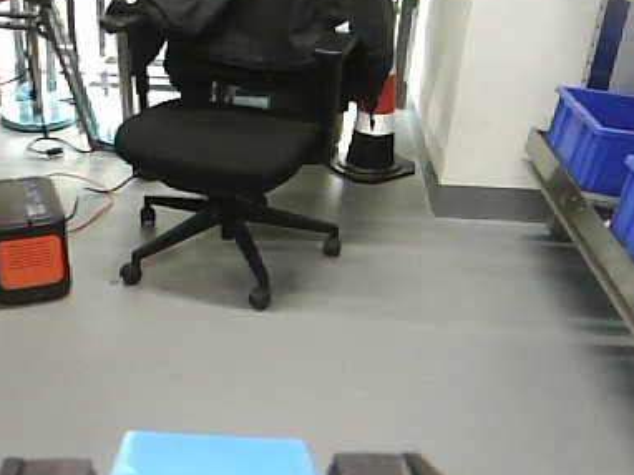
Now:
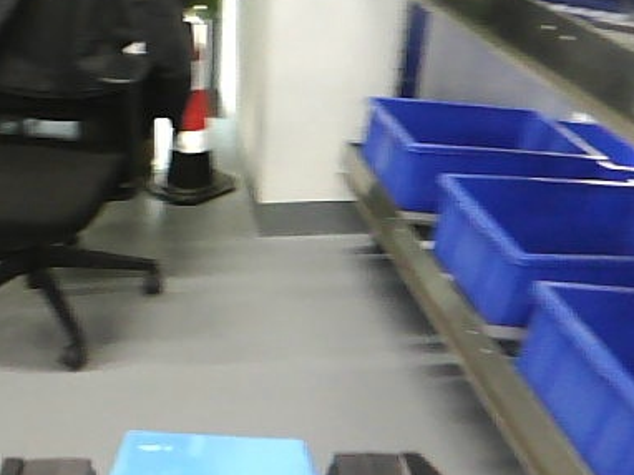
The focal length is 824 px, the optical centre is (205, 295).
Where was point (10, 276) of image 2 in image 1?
[209, 225]
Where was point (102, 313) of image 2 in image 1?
[285, 266]
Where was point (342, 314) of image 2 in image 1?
[511, 291]
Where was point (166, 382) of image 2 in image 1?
[338, 329]
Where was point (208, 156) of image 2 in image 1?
[392, 140]
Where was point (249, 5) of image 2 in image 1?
out of view
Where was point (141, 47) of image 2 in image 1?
[349, 26]
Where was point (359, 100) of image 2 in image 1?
[548, 91]
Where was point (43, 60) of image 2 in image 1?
[260, 36]
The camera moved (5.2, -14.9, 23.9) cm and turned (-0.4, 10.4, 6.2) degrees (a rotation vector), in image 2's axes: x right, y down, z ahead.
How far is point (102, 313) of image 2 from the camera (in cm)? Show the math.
In image 1: (285, 266)
Lens distortion: small
Corrected for the turn = (285, 266) rotated by (0.4, -10.4, -6.2) degrees = (131, 260)
Parallax in y = 260 − 313 = -53 px
Pixels from centre = 260 − 295 = -35 px
Depth = (focal length × move down − pixels from centre × move ahead) / parallax = (824 × (-14.9) − (-35) × 23.9) / (-53) = (-12277.6 − (-836.5)) / (-53) = -11441.1 / (-53) = 215.9 cm
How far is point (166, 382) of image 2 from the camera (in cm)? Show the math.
In image 1: (338, 329)
Lens distortion: small
Corrected for the turn = (338, 329) rotated by (0.4, -10.4, -6.2) degrees = (190, 316)
Parallax in y = 316 − 382 = -66 px
Pixels from centre = 316 − 295 = 21 px
Depth = (focal length × move down − pixels from centre × move ahead) / parallax = (824 × (-14.9) − 21 × 23.9) / (-66) = (-12277.6 − 501.9) / (-66) = -12779.5 / (-66) = 193.6 cm
